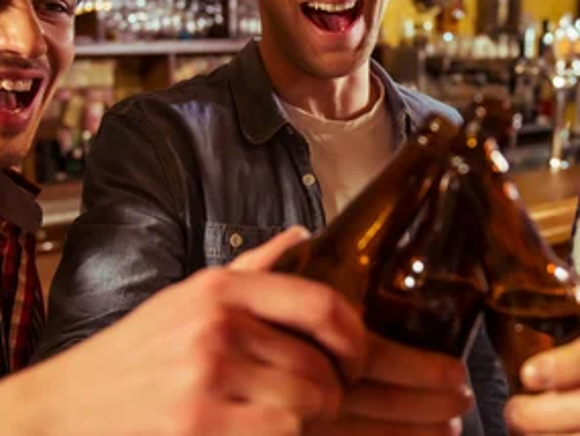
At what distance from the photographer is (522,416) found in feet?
2.13

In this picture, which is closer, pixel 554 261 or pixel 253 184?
pixel 554 261

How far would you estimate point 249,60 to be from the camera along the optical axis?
1464 mm

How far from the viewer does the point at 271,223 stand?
1.34m

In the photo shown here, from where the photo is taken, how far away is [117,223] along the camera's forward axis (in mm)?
1183

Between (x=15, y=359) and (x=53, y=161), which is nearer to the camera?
(x=15, y=359)

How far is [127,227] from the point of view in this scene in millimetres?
1178

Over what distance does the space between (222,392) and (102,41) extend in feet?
13.8

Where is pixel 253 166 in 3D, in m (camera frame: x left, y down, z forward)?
(0.06, -0.08, 1.35)

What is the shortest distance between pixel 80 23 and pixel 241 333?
168 inches

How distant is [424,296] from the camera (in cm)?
65

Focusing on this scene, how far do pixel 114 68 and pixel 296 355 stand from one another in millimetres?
4834

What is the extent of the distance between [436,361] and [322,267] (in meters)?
0.11

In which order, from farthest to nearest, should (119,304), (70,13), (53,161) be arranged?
(53,161) → (70,13) → (119,304)

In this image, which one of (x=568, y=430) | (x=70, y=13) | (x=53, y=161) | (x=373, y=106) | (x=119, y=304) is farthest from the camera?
(x=53, y=161)

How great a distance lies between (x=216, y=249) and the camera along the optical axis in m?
1.27

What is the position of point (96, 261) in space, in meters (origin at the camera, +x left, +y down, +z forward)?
(0.25, 0.06, 1.14)

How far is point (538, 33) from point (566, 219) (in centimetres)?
421

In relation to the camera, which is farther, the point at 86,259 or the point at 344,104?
the point at 344,104

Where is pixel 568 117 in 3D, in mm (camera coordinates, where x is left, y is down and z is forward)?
(-2235, -808, 6873)

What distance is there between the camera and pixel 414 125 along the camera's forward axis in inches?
61.5

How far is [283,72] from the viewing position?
1.49 m

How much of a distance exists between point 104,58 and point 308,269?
15.2ft
